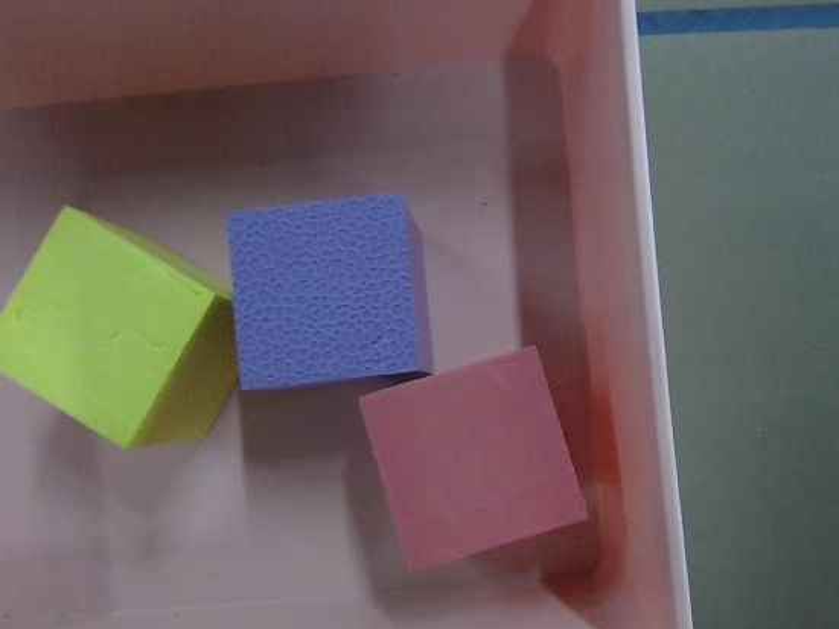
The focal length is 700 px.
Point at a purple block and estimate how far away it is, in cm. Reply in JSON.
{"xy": [329, 290], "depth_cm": 23.7}
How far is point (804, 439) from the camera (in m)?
0.292
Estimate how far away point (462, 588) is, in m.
0.294
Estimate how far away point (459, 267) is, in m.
0.298
